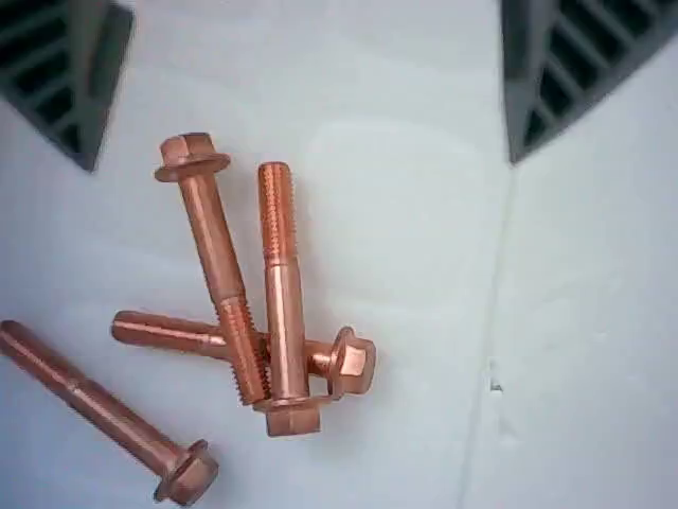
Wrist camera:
### What depth would a depth sensor at the camera report for the surface at x=364, y=298? Roughly is fine. Tell me briefly.
Roughly 253 mm.

### Could you estimate how far the white sheet at x=424, y=244 is from the camera? Roughly is fine. Tell me briefly.
The depth is 257 mm.

### Find the real distance, not the image one, between the surface at x=300, y=82 and the white sheet at x=424, y=244. Roughly is fine. Tell me briefly.
approx 112 mm

### Guess how far the surface at x=238, y=36 is from the lens. Roughly is fine. Tell me briefly.
Looks like 263 mm.

### how far between the surface at x=364, y=298 and the surface at x=324, y=258
Roughly is fine. Tell me briefly.
My estimate is 30 mm.

### Camera distance of the surface at x=246, y=137? Roughly is fine. Tell me briefly.
Close to 262 mm.

### what is distance of the surface at x=324, y=258 to the camera
Roughly is fine. Tell me briefly.
Somewhere near 256 mm.

### Tell me how far into the scene the surface at x=300, y=82 sits, measured from the camera. Roughly is fine. Tell me briefly.
I'd estimate 264 mm.

